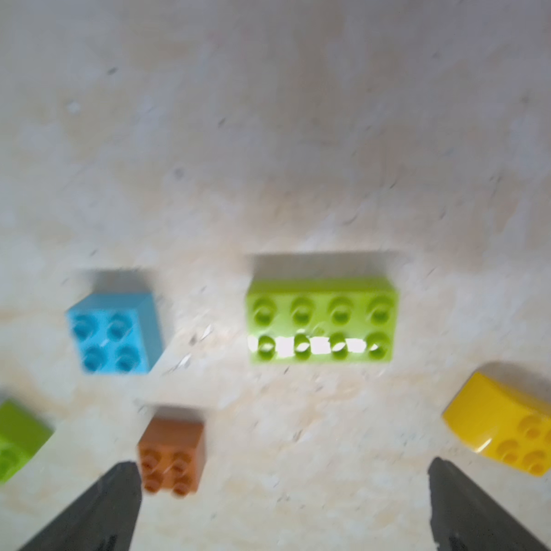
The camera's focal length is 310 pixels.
Input: For the TCP to reach the long green brick at pixel (x=313, y=320), what translation is needed in the TCP frame? (in metres) Use signs: + is right and up and forward.
Output: 0.011, 0.018, 0.048
Input: For the TCP to reach the blue brick at pixel (x=115, y=326), what translation is needed in the TCP frame? (in metres) Use signs: + is right and up and forward.
Output: -0.077, 0.012, 0.053
Input: How much more must the gripper move forward for its fingers to be level with the yellow brick at pixel (x=513, y=427)? (in metres)
Output: 0.043
Input: am i left of the yellow brick at pixel (x=513, y=427)
Yes or no?
Output: Yes
